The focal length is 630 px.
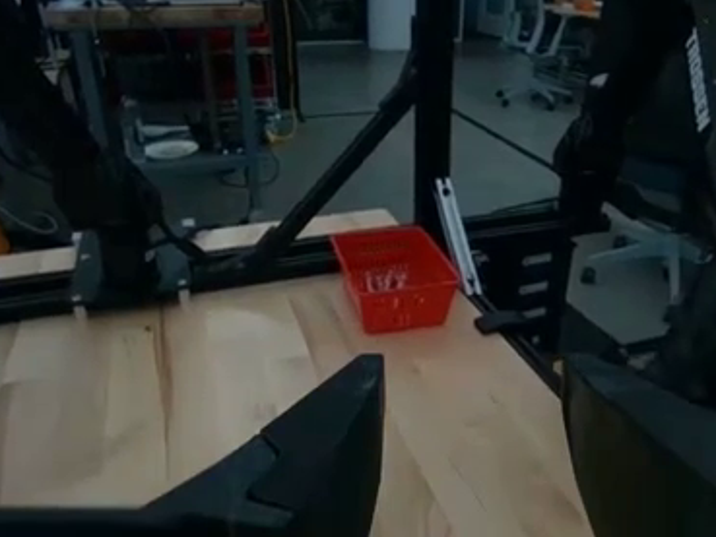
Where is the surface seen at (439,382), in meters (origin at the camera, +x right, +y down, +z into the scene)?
(0.078, 0.108, 0.588)

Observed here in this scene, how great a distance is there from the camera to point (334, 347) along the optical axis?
0.65m

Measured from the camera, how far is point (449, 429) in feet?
1.73

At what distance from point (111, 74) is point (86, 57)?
59.8 centimetres

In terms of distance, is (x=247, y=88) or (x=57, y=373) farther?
(x=247, y=88)

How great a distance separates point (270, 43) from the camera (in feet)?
11.83

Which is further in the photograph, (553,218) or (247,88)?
(247,88)

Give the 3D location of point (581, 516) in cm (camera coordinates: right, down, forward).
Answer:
(16.2, 18.0, 43.7)

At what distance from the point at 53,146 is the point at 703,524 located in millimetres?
633

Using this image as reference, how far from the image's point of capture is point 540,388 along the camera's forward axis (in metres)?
0.57

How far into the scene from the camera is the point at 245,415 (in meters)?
0.56

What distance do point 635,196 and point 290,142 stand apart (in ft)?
7.17

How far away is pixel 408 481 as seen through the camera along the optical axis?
47.6 cm

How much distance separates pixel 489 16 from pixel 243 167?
3149mm

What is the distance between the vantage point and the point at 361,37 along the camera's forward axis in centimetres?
542.0

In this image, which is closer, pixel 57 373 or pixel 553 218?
pixel 57 373

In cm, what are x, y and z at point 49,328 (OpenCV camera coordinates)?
(-31.9, 6.3, 69.3)

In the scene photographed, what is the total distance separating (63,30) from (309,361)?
2265 mm

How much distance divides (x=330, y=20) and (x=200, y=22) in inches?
125.21

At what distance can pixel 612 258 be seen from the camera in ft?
8.31

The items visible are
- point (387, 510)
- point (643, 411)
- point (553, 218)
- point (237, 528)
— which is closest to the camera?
point (237, 528)

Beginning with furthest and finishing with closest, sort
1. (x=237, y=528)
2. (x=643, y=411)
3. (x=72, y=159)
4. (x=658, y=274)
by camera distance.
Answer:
(x=658, y=274) → (x=72, y=159) → (x=643, y=411) → (x=237, y=528)

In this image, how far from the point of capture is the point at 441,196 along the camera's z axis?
769 millimetres
